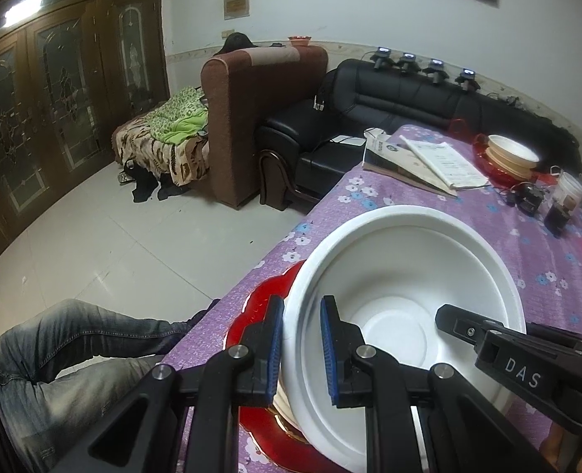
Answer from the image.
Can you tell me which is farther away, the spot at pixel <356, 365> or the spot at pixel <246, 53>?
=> spot at pixel <246, 53>
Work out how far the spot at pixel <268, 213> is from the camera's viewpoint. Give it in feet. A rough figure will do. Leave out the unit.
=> 5
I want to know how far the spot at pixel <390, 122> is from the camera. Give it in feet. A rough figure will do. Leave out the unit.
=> 4
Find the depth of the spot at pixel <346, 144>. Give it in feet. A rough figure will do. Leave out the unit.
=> 4
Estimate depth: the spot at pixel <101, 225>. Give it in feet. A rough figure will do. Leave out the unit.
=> 5
